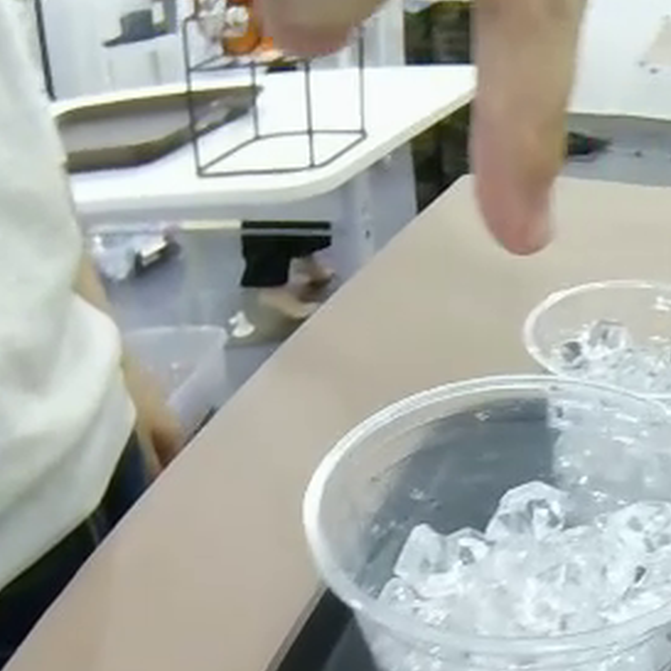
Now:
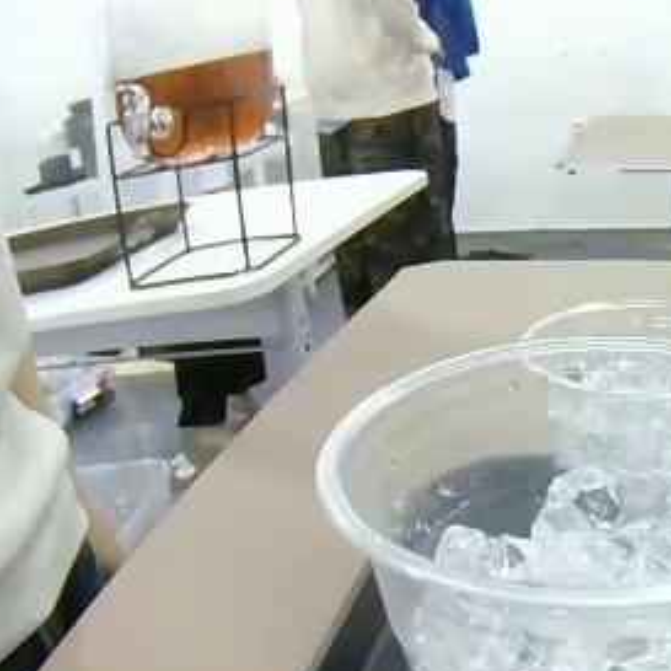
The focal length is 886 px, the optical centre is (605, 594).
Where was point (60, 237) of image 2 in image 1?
[132, 110]
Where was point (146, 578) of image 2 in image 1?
[187, 482]
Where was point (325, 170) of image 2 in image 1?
[407, 49]
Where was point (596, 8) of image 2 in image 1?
out of view
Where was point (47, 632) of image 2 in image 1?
[94, 524]
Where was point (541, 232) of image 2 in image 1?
[622, 119]
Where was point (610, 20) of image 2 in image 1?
out of view
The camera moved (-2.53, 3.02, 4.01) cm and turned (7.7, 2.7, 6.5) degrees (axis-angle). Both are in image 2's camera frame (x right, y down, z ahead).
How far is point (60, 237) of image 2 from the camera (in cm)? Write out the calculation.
In image 1: (132, 110)
Lens distortion: too large to triangulate
Depth by eye ~ 95.9 cm
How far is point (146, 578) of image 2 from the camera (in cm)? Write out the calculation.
In image 1: (187, 482)
Lens distortion: too large to triangulate
Depth by eye ~ 36.6 cm
